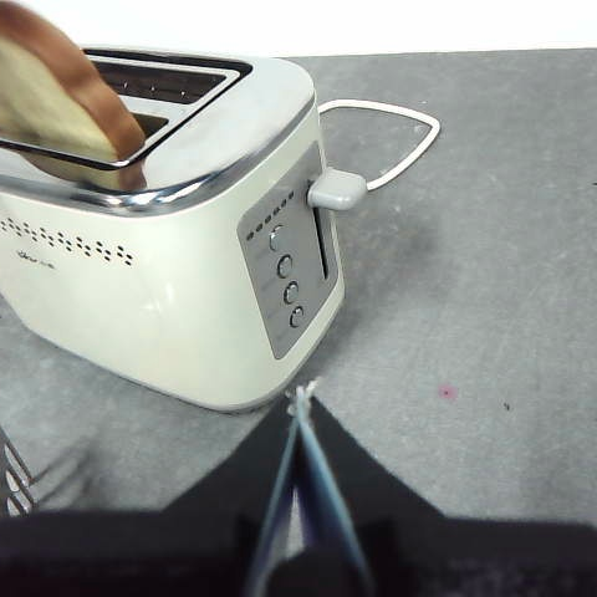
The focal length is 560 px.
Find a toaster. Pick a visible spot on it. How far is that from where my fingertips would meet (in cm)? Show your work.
Where the fingertips would meet: at (307, 404), depth ≈ 13.4 cm
Toaster: at (192, 282), depth ≈ 27.2 cm
Ahead = object depth - fingertip depth = 27.2 - 13.4 = 13.8 cm
Right of the fingertips ≈ -5.6 cm
Down from the fingertips ≈ -3.3 cm
Straight-line distance = √(ahead² + right² + down²) = √(13.8² + (-5.6)² + (-3.3)²) = 15.3 cm
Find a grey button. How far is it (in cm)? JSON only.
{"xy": [296, 316], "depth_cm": 33.9}
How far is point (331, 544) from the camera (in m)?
0.089
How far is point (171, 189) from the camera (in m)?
0.244
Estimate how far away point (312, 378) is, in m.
0.383
